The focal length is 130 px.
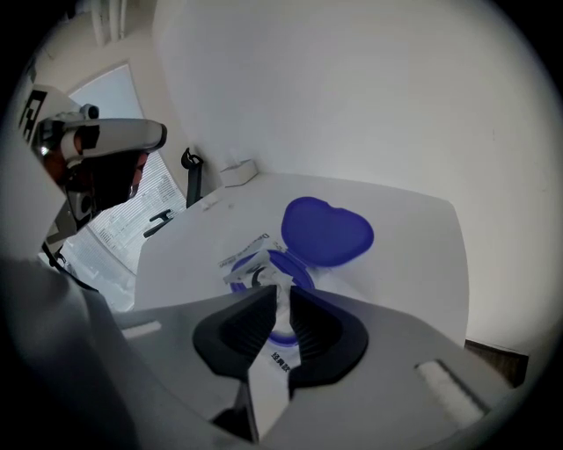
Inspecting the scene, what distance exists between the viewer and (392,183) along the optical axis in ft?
0.812

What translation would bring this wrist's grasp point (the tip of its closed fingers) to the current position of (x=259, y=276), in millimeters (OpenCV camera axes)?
(-17, 4, 25)

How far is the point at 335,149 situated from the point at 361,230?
260mm

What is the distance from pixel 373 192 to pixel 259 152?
16.81 inches

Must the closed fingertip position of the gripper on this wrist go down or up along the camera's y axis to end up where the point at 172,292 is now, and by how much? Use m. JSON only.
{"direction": "down", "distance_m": 0.071}

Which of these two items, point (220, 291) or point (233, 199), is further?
point (233, 199)

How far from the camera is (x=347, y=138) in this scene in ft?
0.845

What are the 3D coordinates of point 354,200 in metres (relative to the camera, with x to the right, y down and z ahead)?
(0.147, -0.044, 0.255)

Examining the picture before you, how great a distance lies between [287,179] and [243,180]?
18.5cm

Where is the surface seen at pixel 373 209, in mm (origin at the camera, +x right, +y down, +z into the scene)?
(170, -24, 221)

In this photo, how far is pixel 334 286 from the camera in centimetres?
11.8

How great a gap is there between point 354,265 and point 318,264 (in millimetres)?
64

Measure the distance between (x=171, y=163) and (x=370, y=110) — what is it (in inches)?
60.99

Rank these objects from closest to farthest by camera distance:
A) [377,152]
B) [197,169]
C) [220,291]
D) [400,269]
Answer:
1. [400,269]
2. [220,291]
3. [377,152]
4. [197,169]

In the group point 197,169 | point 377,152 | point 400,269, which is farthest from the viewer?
point 197,169

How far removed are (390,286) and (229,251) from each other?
0.246m

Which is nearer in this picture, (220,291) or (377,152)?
(220,291)

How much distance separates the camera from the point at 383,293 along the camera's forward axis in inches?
4.56

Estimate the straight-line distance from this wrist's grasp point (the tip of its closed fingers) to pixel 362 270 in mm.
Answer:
113

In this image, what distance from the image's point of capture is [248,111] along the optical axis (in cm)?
37.7

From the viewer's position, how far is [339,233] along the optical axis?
0.133 metres

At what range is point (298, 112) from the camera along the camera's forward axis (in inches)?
11.29

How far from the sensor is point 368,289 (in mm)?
126

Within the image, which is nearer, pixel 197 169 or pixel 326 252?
pixel 326 252

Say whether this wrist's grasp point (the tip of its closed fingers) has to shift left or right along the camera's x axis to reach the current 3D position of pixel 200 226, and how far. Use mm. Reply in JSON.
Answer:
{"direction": "left", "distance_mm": 220}

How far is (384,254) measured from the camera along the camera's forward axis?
5.95 inches

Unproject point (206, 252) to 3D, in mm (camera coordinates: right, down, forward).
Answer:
(-153, 61, 240)
